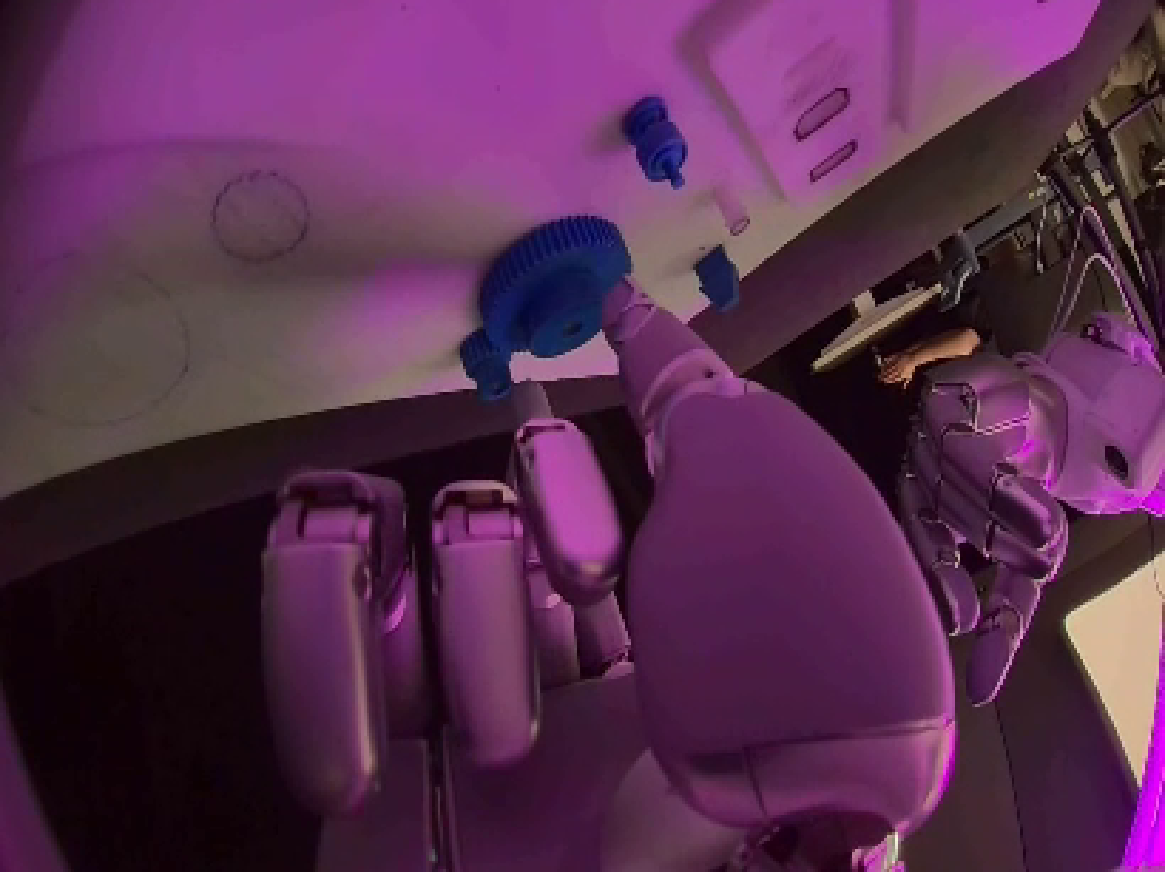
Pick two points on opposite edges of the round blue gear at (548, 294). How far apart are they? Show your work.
Real size ~ 5.6 cm
Edge pixels: (499, 344), (615, 228)
Size in the image = sqrt((615 - 499)**2 + (344 - 228)**2) = 164 px
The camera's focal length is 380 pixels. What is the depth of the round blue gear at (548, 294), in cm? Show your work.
Distance = focal length * real size / size in the image = 380 * 5.6 / 164 = 13.0 cm
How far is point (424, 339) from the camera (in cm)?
13.2
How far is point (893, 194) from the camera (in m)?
0.218
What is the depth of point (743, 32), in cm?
6.9
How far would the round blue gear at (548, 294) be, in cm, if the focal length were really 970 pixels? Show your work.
Distance = focal length * real size / size in the image = 970 * 5.6 / 164 = 33.1 cm
